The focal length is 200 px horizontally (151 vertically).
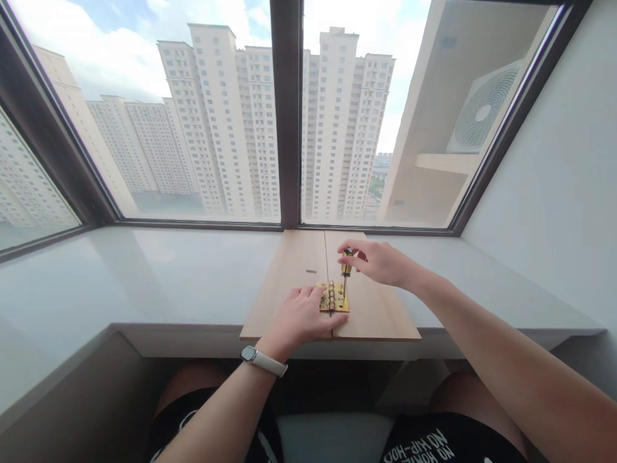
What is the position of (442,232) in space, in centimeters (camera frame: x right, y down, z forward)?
(62.5, 0.6, 89.4)

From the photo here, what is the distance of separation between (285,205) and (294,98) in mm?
440

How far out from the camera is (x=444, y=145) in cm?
132.7

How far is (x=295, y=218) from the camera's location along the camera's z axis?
823 mm

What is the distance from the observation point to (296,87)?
57.2 cm

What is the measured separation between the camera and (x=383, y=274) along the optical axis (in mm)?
284

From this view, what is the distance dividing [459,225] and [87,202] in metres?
1.530

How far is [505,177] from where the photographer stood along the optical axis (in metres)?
0.624

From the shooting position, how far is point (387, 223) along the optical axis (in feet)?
6.128

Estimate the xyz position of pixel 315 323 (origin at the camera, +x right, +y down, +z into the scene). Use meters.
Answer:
(0.014, 0.214, 0.356)

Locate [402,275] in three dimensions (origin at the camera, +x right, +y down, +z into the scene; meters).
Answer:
(0.127, 0.079, 0.265)

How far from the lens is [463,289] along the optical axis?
823mm

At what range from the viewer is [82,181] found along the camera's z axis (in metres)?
0.807

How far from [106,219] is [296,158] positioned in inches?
35.26

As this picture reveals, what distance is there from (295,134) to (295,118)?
56 millimetres

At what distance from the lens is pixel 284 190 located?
75.4cm
